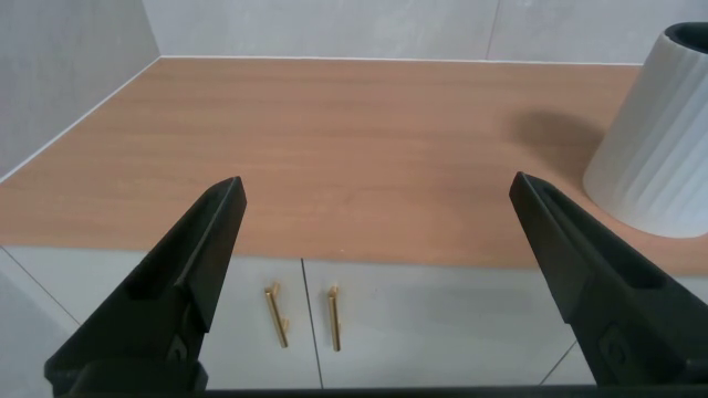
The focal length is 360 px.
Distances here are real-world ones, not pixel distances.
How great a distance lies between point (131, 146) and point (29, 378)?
40.0 cm

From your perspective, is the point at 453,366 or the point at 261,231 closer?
the point at 261,231

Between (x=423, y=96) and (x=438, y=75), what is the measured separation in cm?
11.9

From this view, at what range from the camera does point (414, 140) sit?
59.4 cm

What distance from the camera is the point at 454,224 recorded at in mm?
448

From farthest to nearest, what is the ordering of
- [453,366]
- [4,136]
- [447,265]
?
1. [453,366]
2. [4,136]
3. [447,265]

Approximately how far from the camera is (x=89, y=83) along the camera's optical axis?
0.675m

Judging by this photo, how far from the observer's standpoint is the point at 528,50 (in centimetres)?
84.4

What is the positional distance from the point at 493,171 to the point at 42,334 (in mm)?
765

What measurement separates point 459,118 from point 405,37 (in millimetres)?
306

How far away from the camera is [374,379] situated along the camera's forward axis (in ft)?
2.373

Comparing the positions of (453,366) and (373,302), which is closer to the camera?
(373,302)

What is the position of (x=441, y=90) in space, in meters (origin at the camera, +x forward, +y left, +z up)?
(0.748, -0.183, 0.234)

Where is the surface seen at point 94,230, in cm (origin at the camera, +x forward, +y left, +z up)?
(44.1, 32.0, -3.4)

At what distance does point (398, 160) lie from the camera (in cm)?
55.0

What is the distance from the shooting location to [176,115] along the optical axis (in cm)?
65.5

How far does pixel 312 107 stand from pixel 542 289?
48.5 centimetres

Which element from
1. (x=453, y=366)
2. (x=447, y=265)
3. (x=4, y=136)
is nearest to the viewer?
(x=447, y=265)

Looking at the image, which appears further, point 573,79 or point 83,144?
point 573,79

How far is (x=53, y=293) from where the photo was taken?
0.523 metres

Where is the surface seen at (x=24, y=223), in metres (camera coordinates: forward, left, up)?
(0.449, 0.415, -0.027)

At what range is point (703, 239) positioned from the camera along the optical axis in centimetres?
43.6

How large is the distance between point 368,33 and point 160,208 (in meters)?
0.613
